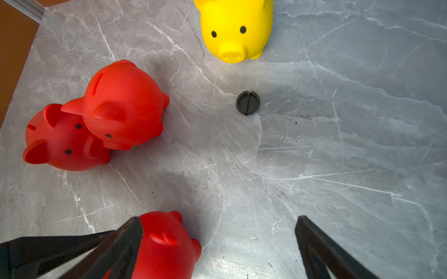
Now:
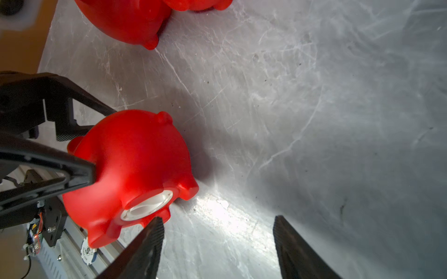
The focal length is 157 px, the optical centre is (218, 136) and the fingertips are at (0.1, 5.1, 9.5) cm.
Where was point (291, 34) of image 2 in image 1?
[202, 157]
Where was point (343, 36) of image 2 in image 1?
[229, 161]
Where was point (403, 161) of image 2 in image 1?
[269, 241]
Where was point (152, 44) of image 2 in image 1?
[105, 159]
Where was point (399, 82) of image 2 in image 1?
[260, 191]
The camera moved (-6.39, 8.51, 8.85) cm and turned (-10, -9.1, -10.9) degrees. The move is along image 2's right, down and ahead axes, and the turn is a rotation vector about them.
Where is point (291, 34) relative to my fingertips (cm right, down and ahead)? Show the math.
In image 1: (202, 157)
Lens distortion: small, but non-square pixels can throw off triangulation
Depth ≈ 16.3 cm
Right of the camera ≈ 7.6 cm
Down from the camera ≈ -9.9 cm
Offset = (right, down, depth) - fingertips = (7.6, -9.9, 16.3) - (0.1, 5.1, 9.5) = (7.5, -15.0, 6.8) cm
If I closed now, would that point be between the fingertips? no
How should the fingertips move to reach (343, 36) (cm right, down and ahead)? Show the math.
In image 1: (229, 161)
Lens distortion: small, but non-square pixels can throw off triangulation
Depth ≈ 14.3 cm
Right of the camera ≈ 11.4 cm
Down from the camera ≈ -8.5 cm
Offset = (right, down, depth) - fingertips = (11.4, -8.5, 14.3) - (0.1, 5.1, 9.5) = (11.3, -13.6, 4.8) cm
If I closed now, would that point be between the fingertips? no
